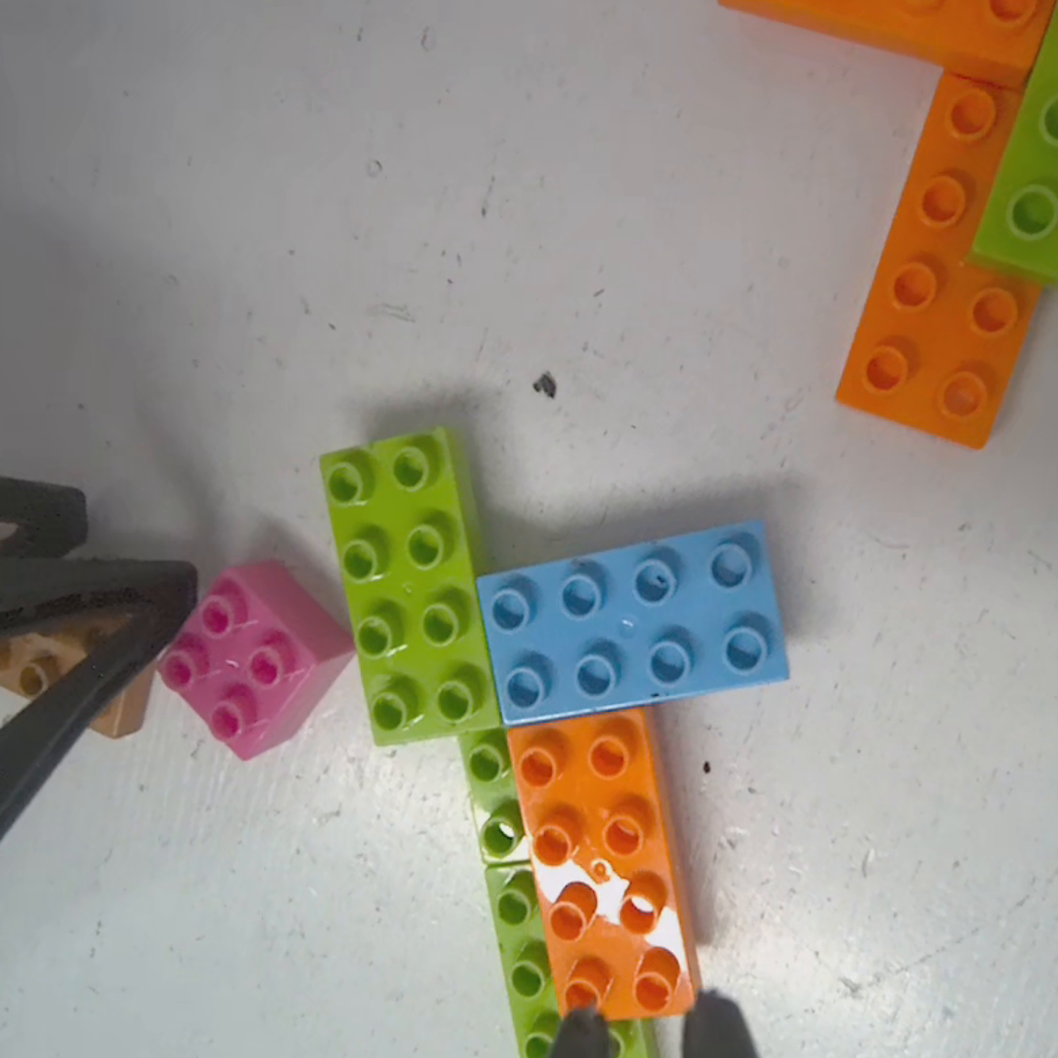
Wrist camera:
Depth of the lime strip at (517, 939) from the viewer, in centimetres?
~20.9 centimetres
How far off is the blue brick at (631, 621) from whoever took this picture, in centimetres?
~19.0 centimetres
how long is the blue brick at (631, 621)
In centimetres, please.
~6.2 centimetres
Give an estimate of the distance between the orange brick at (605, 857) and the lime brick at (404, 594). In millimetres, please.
~69 millimetres
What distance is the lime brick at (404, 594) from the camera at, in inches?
~8.0 inches
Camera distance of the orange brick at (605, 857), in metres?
~0.196 metres
